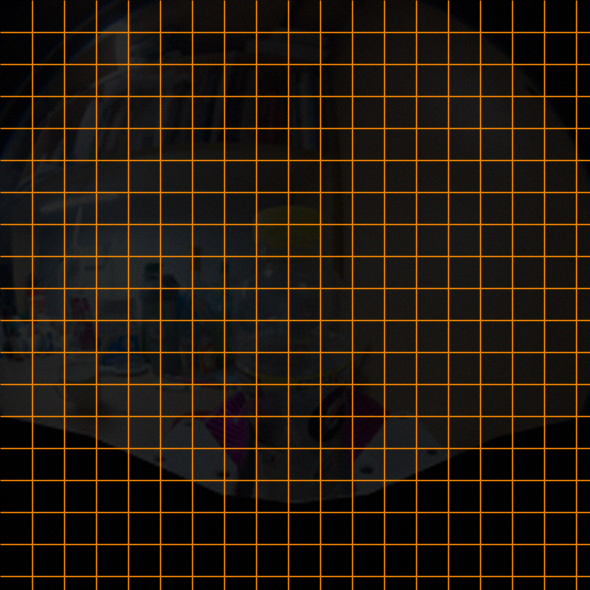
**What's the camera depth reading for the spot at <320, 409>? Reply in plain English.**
I'd estimate 91mm.

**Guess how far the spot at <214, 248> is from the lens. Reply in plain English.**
Maybe 738mm.

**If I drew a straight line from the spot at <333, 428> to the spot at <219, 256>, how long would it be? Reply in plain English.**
The distance is about 731mm.

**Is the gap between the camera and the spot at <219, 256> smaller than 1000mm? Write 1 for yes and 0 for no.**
1

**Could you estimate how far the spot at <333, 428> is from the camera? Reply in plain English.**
Roughly 98mm.

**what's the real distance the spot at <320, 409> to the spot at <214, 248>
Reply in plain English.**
Roughly 736mm.

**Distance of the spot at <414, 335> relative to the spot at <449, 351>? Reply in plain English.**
Close to 59mm.

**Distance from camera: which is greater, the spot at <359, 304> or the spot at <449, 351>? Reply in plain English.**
The spot at <359, 304> is farther.

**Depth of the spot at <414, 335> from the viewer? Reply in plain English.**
Its depth is about 259mm.

